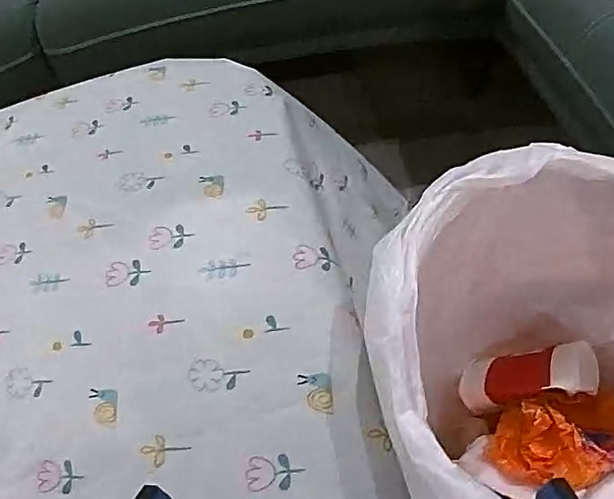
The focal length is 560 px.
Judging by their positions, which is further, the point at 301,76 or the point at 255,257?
the point at 301,76

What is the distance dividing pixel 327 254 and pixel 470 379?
16.8 cm

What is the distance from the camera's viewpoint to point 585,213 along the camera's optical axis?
0.302 meters

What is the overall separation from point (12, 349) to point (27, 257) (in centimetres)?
5.9

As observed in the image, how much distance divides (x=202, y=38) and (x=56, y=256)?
1.779 ft

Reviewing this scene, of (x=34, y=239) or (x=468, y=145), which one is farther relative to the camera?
(x=468, y=145)

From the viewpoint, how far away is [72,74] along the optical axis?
2.414ft

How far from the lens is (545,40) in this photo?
2.213 ft

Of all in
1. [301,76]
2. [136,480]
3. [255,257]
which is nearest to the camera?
[136,480]

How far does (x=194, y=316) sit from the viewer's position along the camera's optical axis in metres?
0.265

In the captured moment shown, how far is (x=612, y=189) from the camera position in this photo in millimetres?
287

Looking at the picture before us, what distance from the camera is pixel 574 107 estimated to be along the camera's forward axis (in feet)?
2.152

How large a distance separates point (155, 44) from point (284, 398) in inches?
25.23

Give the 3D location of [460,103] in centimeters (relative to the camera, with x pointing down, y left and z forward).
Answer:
(-29.2, -29.2, 104.6)

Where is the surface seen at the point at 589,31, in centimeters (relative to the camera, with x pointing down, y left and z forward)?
(-28.1, -33.6, 59.2)

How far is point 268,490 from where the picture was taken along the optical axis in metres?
0.212

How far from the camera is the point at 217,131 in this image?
0.345 meters

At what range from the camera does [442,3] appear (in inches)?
30.57

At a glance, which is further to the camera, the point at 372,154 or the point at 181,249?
the point at 372,154

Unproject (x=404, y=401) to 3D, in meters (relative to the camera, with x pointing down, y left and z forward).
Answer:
(0.055, -0.035, 0.195)

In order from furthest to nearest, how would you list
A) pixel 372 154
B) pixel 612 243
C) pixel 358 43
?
pixel 372 154 → pixel 358 43 → pixel 612 243

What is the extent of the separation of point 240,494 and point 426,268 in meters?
0.133

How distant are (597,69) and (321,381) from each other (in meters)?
0.552
